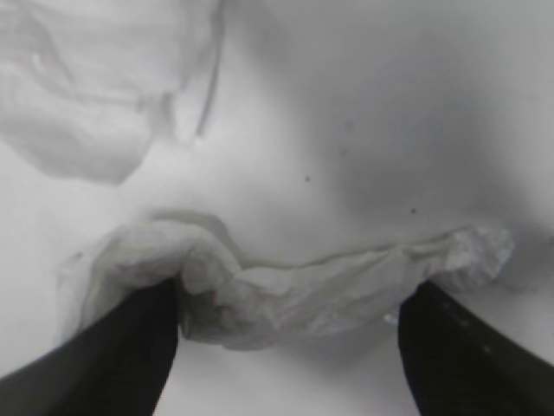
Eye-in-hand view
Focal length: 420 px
Give the straight-line distance between the twisted waste paper strip at column 328, row 282 and the tool tip.

0.6in.

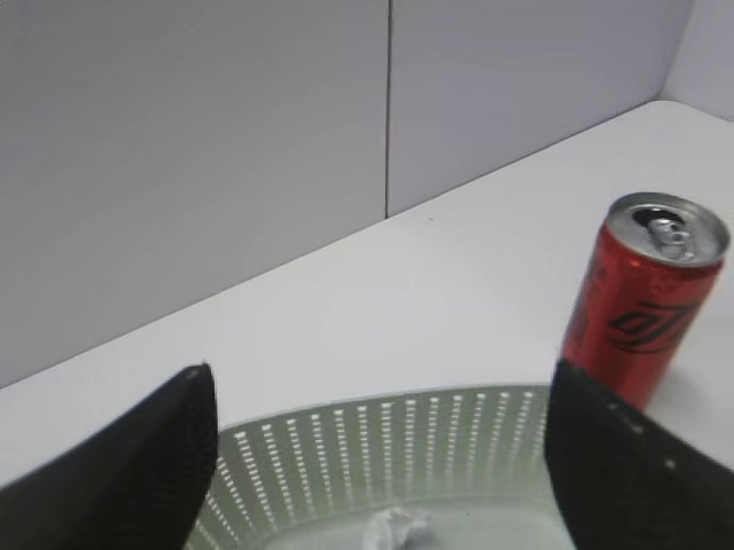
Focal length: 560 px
Give the straight-line distance between the wad at column 395, row 528 and the tool tip.

8.1in.

